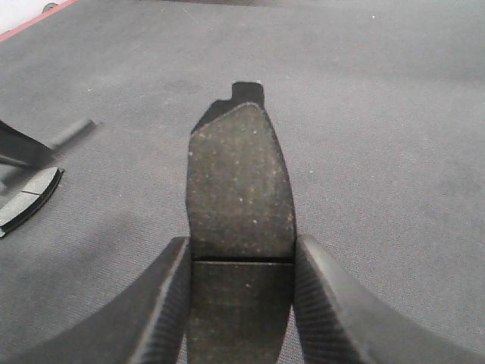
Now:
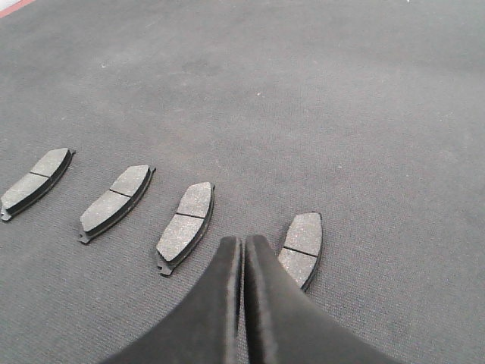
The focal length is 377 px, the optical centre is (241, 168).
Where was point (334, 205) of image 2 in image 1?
[306, 206]
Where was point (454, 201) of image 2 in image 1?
[414, 197]
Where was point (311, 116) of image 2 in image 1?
[285, 127]
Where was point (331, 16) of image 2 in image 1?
[302, 34]
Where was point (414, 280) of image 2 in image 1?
[379, 268]
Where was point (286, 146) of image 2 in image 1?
hidden
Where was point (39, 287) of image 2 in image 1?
[34, 296]
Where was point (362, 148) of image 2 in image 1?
[332, 153]
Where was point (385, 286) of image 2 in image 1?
[352, 275]
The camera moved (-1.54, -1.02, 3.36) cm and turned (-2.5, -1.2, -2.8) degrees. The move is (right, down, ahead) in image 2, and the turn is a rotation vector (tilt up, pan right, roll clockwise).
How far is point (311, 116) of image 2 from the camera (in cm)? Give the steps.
Same point in image 1: (285, 127)
Lens distortion: small
With the camera's turn undone = (285, 127) rotated by (2.5, 1.2, 2.8) degrees = (296, 113)
Shift in x = 296 - 311 = -15 px
Pixels from centre = 296 - 241 = 55 px
Depth = (focal length × move right - pixels from centre × move ahead) / shift = (377 × (-1.54) - 55 × 3.36) / (-15) = (-580.58 - 184.8) / (-15) = -765.38 / (-15) = 51.0 cm
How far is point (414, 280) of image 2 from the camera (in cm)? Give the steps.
Same point in image 1: (379, 268)
Lens distortion: small
With the camera's turn undone = (379, 268) rotated by (2.5, 1.2, 2.8) degrees = (382, 258)
Shift in x = 382 - 414 = -32 px
Pixels from centre = 382 - 241 = 141 px
Depth = (focal length × move right - pixels from centre × move ahead) / shift = (377 × (-1.54) - 141 × 3.36) / (-32) = (-580.58 - 473.76) / (-32) = -1054.34 / (-32) = 32.9 cm
